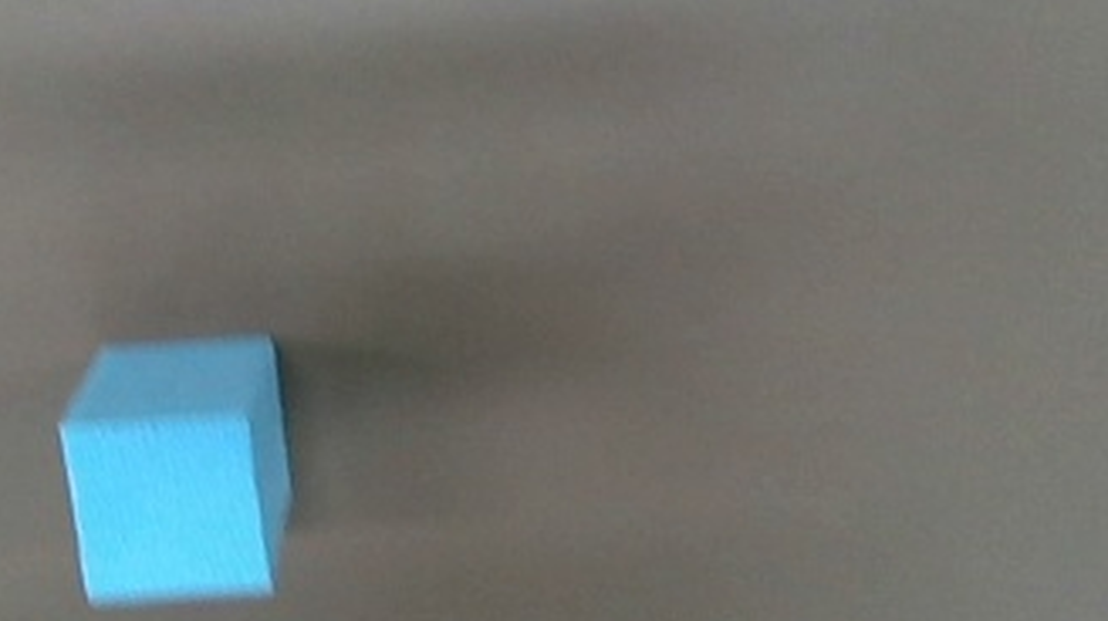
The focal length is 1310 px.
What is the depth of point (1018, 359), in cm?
43.5
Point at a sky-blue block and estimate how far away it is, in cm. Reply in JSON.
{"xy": [173, 423], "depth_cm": 37.9}
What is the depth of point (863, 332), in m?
0.434
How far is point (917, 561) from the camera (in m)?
0.458
